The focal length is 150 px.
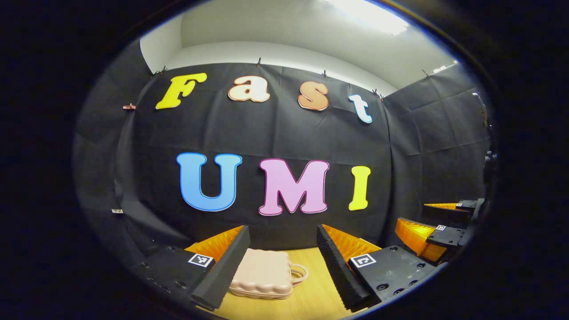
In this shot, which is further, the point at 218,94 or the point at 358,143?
the point at 358,143

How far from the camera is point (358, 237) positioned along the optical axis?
78.5 cm

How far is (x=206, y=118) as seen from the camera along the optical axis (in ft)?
2.019

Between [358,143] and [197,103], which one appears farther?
[358,143]

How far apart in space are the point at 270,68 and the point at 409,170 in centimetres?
129.1

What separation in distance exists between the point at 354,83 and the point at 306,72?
1.755ft

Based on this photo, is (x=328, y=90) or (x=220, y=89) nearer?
(x=220, y=89)

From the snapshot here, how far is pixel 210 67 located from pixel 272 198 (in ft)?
3.346

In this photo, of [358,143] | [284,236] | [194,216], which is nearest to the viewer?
[194,216]

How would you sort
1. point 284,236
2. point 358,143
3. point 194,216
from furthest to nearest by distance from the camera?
point 358,143 → point 284,236 → point 194,216

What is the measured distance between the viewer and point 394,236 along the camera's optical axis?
2.332ft

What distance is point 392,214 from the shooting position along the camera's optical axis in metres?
0.798

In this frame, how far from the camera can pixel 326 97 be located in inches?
32.63

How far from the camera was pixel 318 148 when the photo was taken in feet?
2.484

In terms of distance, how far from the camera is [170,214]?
0.537 meters

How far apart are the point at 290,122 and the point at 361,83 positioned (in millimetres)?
1067

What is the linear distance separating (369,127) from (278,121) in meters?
0.654

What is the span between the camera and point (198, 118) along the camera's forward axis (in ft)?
1.983

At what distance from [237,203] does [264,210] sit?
0.440 feet

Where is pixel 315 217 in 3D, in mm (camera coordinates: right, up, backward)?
(151, -330, -713)

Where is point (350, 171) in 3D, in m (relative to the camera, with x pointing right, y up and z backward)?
(0.370, -0.054, -0.784)

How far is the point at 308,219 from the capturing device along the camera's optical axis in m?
0.705

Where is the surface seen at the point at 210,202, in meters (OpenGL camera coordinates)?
(-0.357, -0.204, -0.578)
